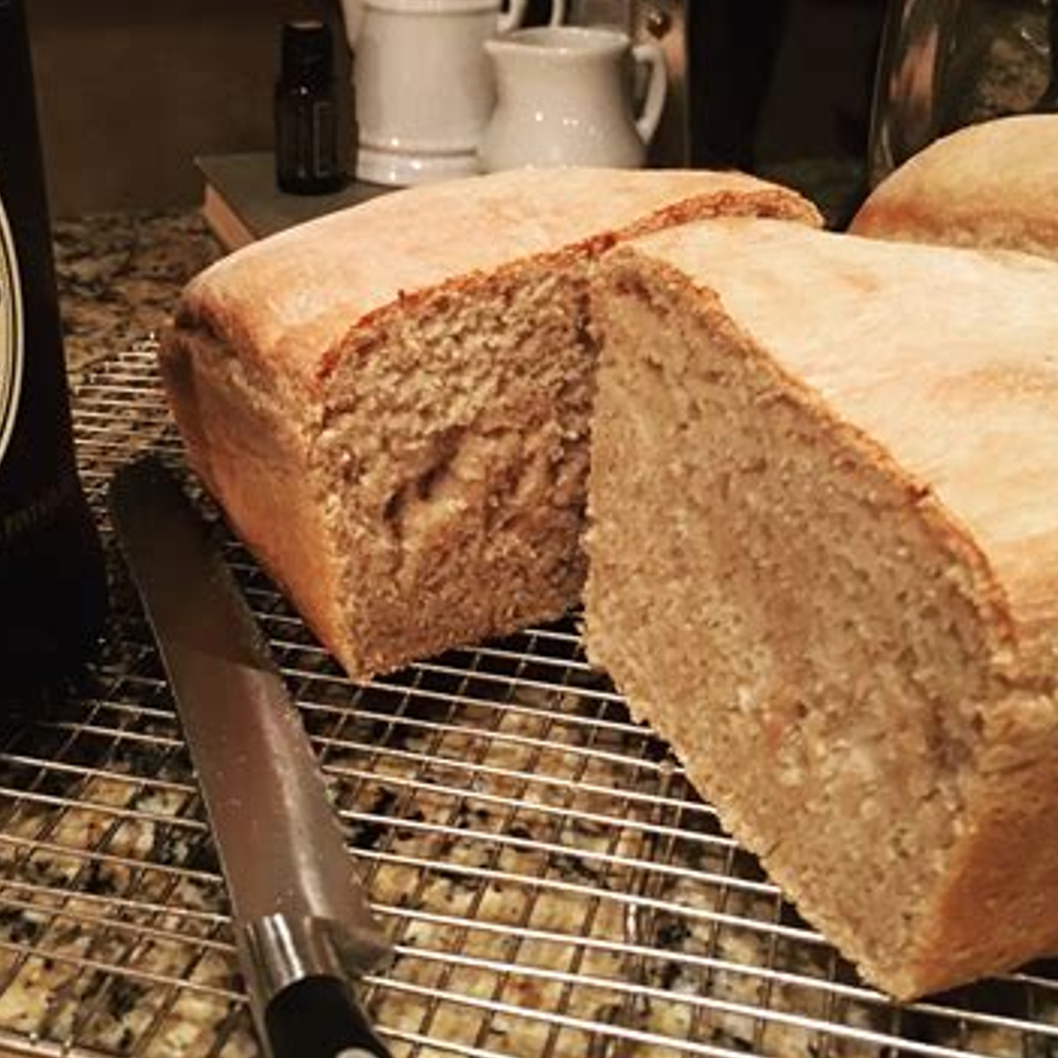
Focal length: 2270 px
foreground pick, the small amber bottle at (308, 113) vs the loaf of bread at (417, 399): loaf of bread
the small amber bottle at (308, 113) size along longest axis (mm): 68
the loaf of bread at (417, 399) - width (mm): 131
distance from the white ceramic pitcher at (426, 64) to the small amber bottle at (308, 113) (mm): 51
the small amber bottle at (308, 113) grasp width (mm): 23
